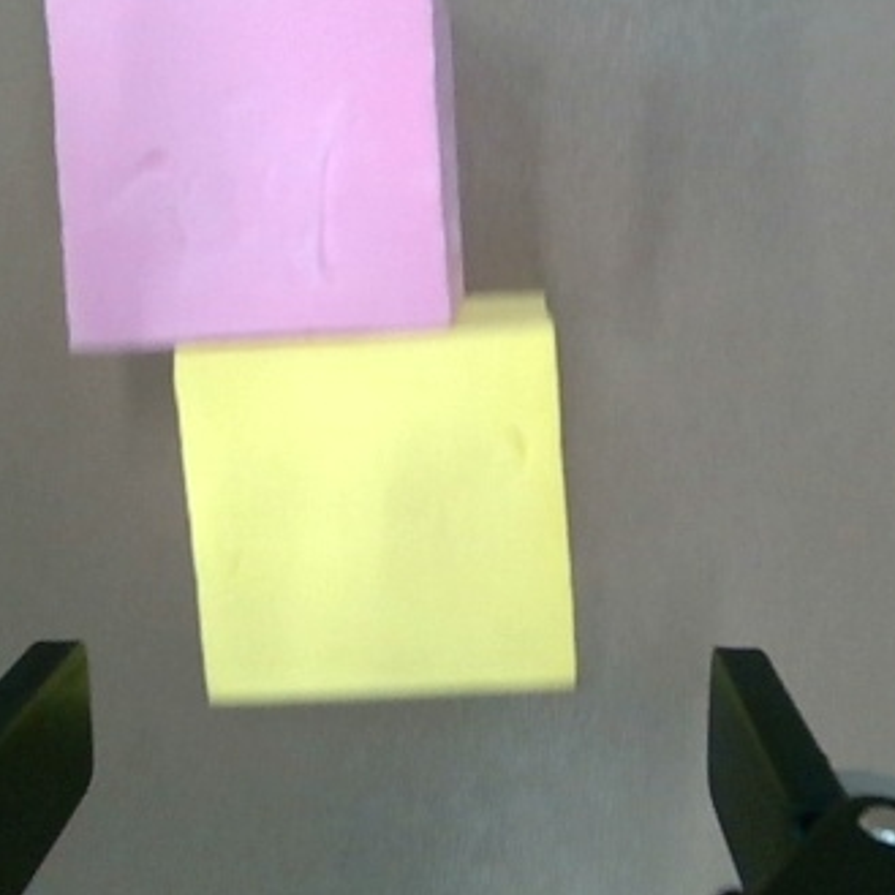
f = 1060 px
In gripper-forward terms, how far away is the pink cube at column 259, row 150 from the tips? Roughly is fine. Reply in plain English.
In the gripper's forward direction, the gap from the tips to the pink cube at column 259, row 150 measures 1 centimeter.
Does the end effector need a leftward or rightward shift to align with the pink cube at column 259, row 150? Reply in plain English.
To bring the tool in line with the pink cube at column 259, row 150, nudge it left.
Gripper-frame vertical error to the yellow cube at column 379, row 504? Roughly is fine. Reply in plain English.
The gripper's vertical error to the yellow cube at column 379, row 504, expressed in its own frame, is 3 centimeters up.
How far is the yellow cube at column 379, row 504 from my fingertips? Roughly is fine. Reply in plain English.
The distance separating the yellow cube at column 379, row 504 from the fingertips is 3 centimeters.
